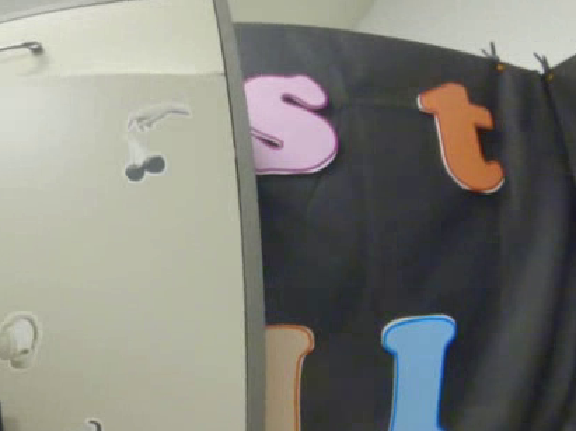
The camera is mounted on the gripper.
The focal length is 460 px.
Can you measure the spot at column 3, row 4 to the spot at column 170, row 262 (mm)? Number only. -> 2258
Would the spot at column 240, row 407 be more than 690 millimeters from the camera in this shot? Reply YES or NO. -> NO
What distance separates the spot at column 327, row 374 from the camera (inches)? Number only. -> 29.5
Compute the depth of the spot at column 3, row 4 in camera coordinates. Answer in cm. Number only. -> 174.5
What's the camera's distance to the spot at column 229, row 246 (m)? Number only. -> 0.395
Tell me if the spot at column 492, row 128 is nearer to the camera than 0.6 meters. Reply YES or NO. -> NO
